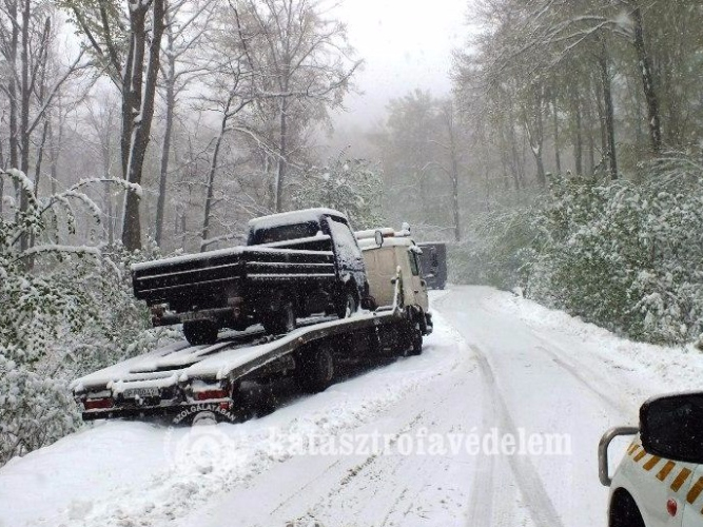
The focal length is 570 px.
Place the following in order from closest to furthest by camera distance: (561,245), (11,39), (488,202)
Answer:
(561,245) < (11,39) < (488,202)

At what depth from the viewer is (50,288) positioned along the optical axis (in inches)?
274

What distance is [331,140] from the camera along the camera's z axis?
112 feet

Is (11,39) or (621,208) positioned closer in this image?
(621,208)

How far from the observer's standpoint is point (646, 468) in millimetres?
2248

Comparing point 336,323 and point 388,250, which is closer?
point 336,323

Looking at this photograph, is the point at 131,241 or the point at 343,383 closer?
the point at 343,383

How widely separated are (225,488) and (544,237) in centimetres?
1859

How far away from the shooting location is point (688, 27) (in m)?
17.1

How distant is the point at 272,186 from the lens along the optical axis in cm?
2608

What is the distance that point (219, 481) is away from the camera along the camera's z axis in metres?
4.97

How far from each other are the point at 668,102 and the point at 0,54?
25.7 metres

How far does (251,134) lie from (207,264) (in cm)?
1498

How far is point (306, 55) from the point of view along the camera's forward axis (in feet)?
79.9

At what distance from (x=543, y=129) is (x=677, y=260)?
25.1 m

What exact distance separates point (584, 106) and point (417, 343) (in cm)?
2174

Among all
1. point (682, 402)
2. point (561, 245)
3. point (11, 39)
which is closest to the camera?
point (682, 402)

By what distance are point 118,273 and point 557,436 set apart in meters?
6.46

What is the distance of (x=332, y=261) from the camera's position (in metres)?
9.86

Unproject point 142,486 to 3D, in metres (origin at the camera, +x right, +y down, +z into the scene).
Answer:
(-1.73, 1.85, 4.80)

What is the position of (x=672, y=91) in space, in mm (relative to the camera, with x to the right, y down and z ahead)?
(12190, -6534, 21630)

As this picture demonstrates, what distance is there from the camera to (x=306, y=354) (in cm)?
851

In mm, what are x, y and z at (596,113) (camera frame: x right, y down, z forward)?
(13840, -8499, 32343)
